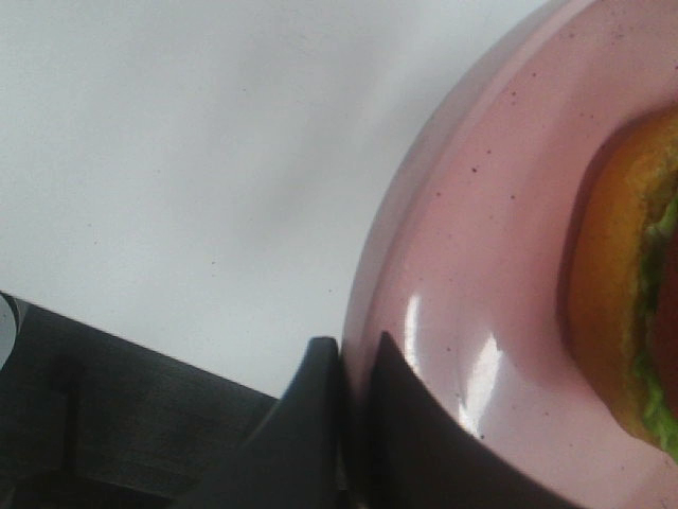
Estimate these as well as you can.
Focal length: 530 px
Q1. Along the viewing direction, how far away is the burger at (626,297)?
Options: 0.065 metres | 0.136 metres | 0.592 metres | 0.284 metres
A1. 0.136 metres

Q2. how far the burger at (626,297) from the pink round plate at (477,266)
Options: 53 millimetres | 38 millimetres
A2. 38 millimetres

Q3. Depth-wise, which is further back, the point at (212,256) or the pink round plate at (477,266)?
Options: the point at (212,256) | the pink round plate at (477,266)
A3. the point at (212,256)

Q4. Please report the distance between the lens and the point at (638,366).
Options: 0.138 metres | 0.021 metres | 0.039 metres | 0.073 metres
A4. 0.138 metres

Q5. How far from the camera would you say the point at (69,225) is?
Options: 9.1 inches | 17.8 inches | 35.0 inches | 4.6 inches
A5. 9.1 inches

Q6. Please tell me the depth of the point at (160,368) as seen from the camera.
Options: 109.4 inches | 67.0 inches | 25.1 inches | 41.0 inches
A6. 41.0 inches

